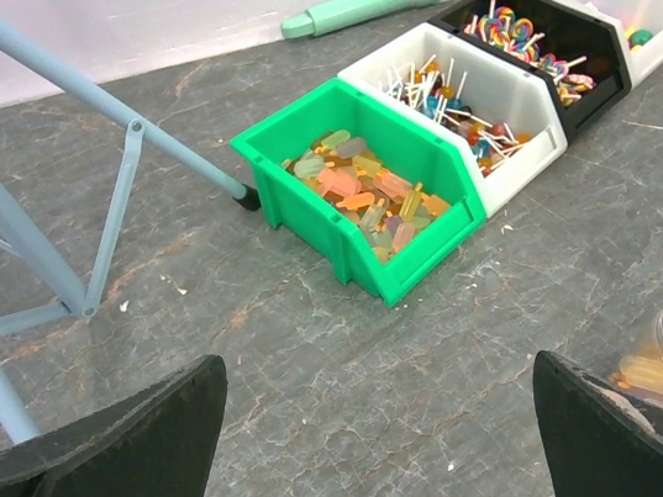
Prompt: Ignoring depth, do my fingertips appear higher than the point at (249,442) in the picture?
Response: yes

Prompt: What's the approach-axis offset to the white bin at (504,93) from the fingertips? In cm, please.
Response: 37.8

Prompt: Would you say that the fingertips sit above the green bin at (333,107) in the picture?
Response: no

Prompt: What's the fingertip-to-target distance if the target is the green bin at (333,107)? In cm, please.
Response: 38.0

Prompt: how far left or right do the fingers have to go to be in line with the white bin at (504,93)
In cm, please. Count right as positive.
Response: 11.6

